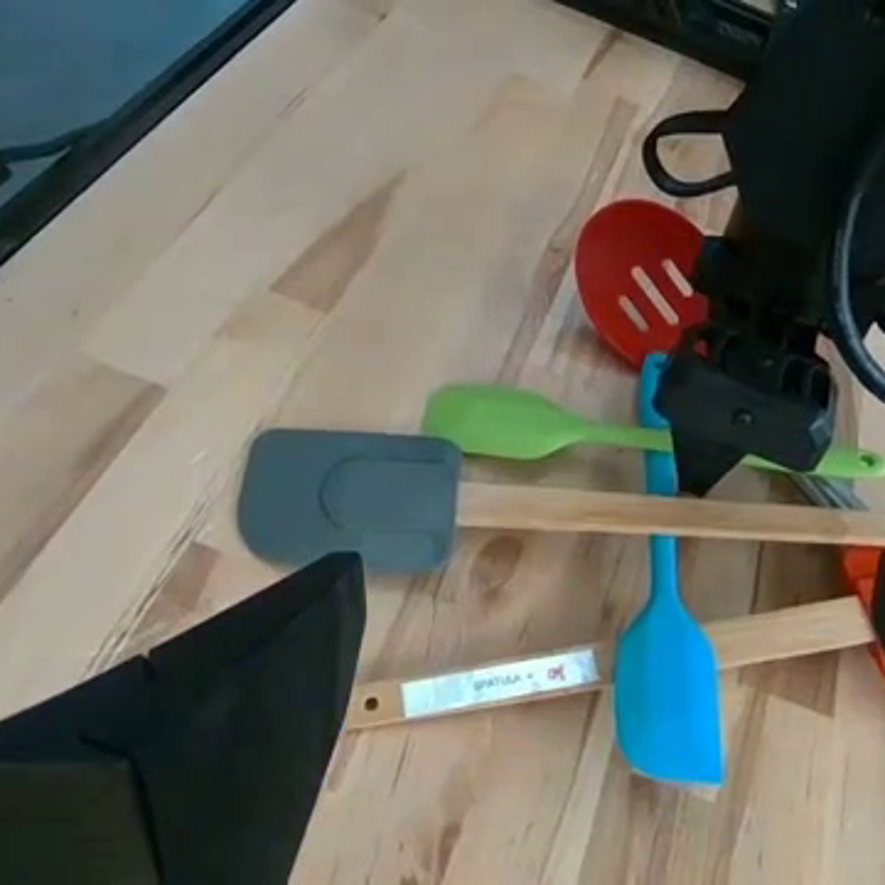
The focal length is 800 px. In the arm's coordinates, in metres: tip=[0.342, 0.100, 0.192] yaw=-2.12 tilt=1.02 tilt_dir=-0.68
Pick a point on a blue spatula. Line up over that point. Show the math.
Blue spatula: at (674, 689)
Spot straight below the gripper: (460, 852)
Gap right in the picture ≈ 0.071 m
Gap up in the picture ≈ 0.051 m
Picture right, in the arm's axes = (cos(yaw), sin(yaw)) = (cos(-2.12), sin(-2.12)) = (-0.522, -0.853)
Picture up, in the arm's axes = (-sin(yaw), cos(yaw)) = (0.853, -0.522)
Move = gap right × picture right + gap up × picture up = 0.071 × (-0.522, -0.853) + 0.051 × (0.853, -0.522) = (0.006, -0.087) m
Target = tip + move = (0.342, 0.100) + (0.006, -0.087) = (0.348, 0.013) m
Length of the move = √(0.006² + (-0.087)²) = 0.087 m
Lined up to begin with (within 0.02 m)? 0.087 ≥ 0.02, so no
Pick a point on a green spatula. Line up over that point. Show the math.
Green spatula: at (519, 424)
Spot straight below the gripper: (460, 852)
Gap right in the picture ≈ 0.011 m
Gap up in the picture ≈ 0.171 m
Picture right, in the arm's axes = (cos(yaw), sin(yaw)) = (cos(-2.12), sin(-2.12)) = (-0.522, -0.853)
Picture up, in the arm's axes = (-sin(yaw), cos(yaw)) = (0.853, -0.522)
Move = gap right × picture right + gap up × picture up = 0.011 × (-0.522, -0.853) + 0.171 × (0.853, -0.522) = (0.140, -0.099) m
Target = tip + move = (0.342, 0.100) + (0.140, -0.099) = (0.482, 0.001) m
Length of the move = √(0.140² + (-0.099)²) = 0.171 m
Lined up to begin with (within 0.02 m)? 0.171 ≥ 0.02, so no
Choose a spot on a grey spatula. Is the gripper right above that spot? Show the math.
Grey spatula: at (350, 487)
Spot straight below the gripper: (460, 852)
Gap right in the picture ≈ -0.057 m
Gap up in the picture ≈ 0.128 m
Picture right, in the arm's axes = (cos(yaw), sin(yaw)) = (cos(-2.12), sin(-2.12)) = (-0.522, -0.853)
Picture up, in the arm's axes = (-sin(yaw), cos(yaw)) = (0.853, -0.522)
Move = gap right × picture right + gap up × picture up = -0.057 × (-0.522, -0.853) + 0.128 × (0.853, -0.522) = (0.139, -0.018) m
Target = tip + move = (0.342, 0.100) + (0.139, -0.018) = (0.481, 0.082) m
Length of the move = √(0.139² + (-0.018)²) = 0.140 m
Lined up (within 0.02 m)? 0.140 ≥ 0.02, so no
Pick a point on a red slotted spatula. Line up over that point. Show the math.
Red slotted spatula: at (642, 279)
Spot straight below the gripper: (460, 852)
Gap right in the picture ≈ 0.068 m
Gap up in the picture ≈ 0.262 m
Picture right, in the arm's axes = (cos(yaw), sin(yaw)) = (cos(-2.12), sin(-2.12)) = (-0.522, -0.853)
Picture up, in the arm's axes = (-sin(yaw), cos(yaw)) = (0.853, -0.522)
Move = gap right × picture right + gap up × picture up = 0.068 × (-0.522, -0.853) + 0.262 × (0.853, -0.522) = (0.188, -0.195) m
Target = tip + move = (0.342, 0.100) + (0.188, -0.195) = (0.530, -0.095) m
Length of the move = √(0.188² + (-0.195)²) = 0.271 m
Lined up to begin with (within 0.02 m)? 0.271 ≥ 0.02, so no
